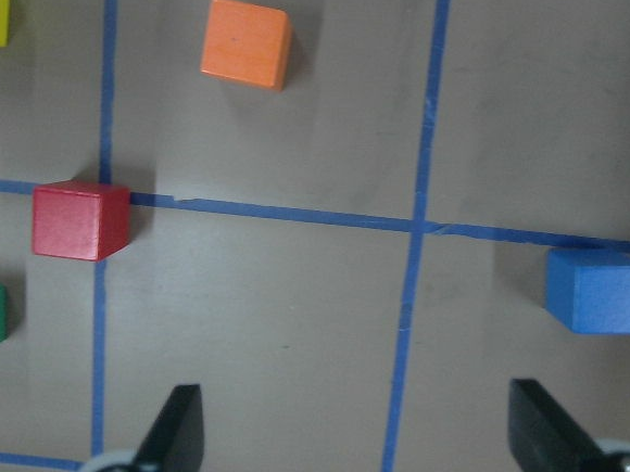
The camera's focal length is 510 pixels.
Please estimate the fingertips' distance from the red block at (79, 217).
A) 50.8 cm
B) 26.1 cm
B
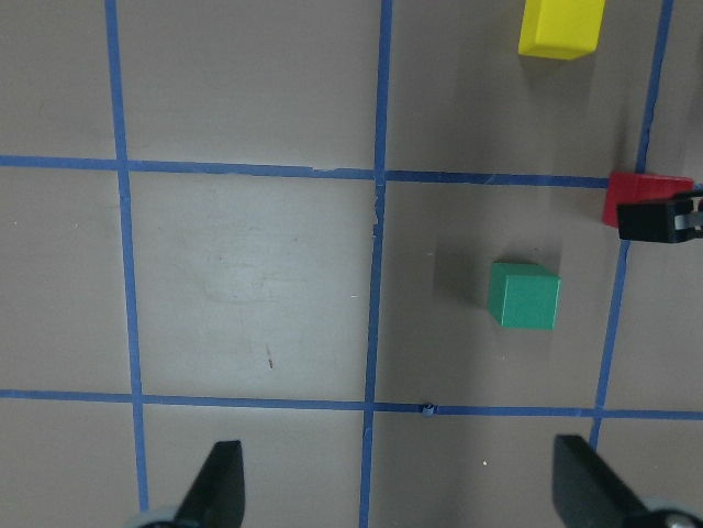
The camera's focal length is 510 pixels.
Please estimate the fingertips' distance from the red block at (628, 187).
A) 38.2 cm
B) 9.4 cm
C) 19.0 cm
A
